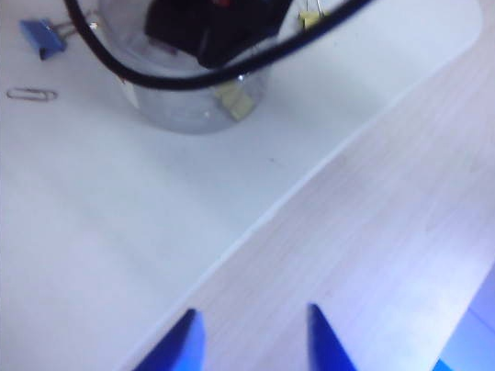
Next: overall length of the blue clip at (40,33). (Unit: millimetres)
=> Maybe 27 millimetres.
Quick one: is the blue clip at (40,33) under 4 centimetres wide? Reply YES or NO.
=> YES.
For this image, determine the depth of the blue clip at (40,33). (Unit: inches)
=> It's 10.5 inches away.
